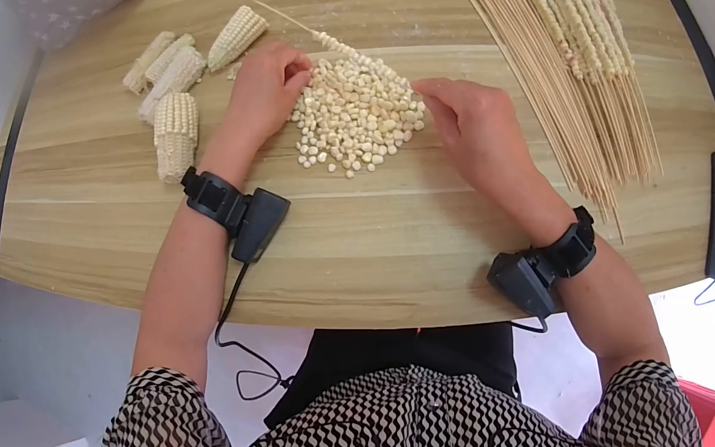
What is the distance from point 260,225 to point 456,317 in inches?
7.84

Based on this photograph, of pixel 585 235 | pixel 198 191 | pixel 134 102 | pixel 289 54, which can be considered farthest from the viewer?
pixel 134 102

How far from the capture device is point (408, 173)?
35.8 centimetres

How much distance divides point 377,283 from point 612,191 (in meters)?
0.266

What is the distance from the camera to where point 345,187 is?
361 millimetres

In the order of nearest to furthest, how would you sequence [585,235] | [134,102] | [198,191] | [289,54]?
[585,235] < [198,191] < [289,54] < [134,102]

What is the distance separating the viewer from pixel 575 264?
10.30 inches

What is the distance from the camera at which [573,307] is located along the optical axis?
0.289 metres

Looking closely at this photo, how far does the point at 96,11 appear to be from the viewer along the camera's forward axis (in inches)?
17.15

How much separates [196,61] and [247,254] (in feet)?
0.792

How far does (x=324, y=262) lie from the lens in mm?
348

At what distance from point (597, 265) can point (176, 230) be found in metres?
0.365

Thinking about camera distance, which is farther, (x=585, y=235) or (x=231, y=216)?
(x=231, y=216)

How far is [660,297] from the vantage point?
0.945 meters

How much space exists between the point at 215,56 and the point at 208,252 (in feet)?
0.756

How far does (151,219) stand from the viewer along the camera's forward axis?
381 mm

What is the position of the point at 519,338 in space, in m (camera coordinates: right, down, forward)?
(0.486, 0.359, 1.013)

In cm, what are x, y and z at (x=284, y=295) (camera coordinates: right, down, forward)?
(-7.0, 7.0, 34.9)

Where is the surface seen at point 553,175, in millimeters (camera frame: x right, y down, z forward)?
(201, -44, 341)

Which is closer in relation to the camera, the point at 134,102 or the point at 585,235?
the point at 585,235

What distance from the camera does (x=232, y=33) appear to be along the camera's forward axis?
1.221 feet

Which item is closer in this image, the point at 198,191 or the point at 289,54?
the point at 198,191

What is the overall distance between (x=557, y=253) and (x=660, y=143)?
242 mm
